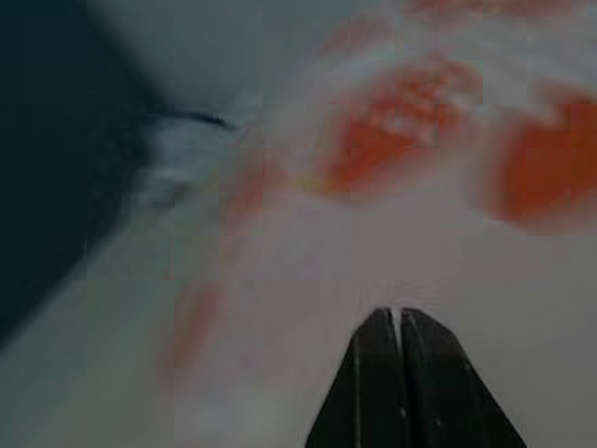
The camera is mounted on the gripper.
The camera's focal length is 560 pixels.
* **the spotted fabric @ x=556, y=168 distance to camera (centimeters):** 13.1
